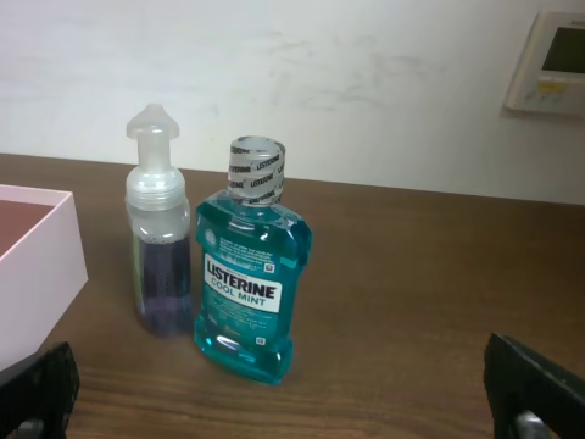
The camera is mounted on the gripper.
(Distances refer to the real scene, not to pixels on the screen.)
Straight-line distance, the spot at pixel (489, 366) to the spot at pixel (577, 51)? 0.578 meters
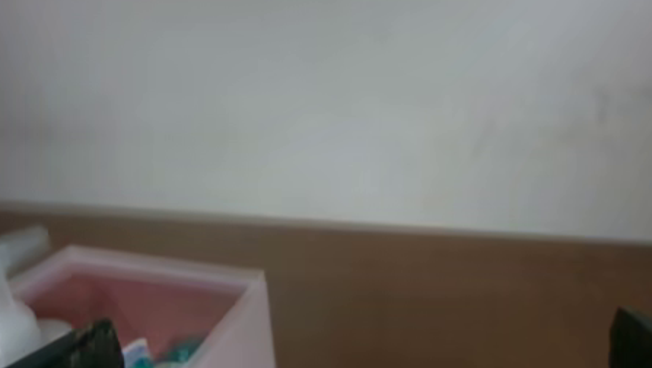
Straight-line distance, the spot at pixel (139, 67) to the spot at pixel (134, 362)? 0.425 meters
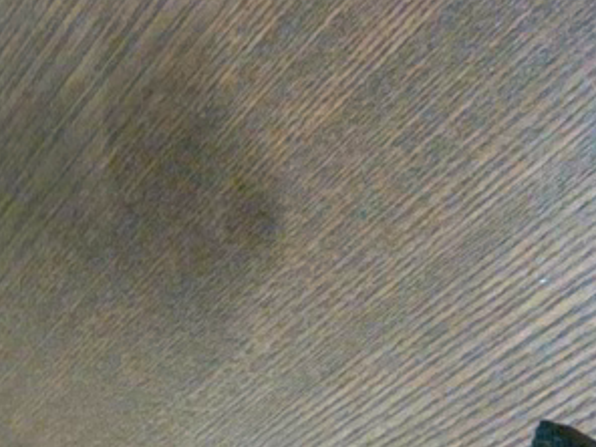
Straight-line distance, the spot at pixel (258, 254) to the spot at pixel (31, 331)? 0.078 meters
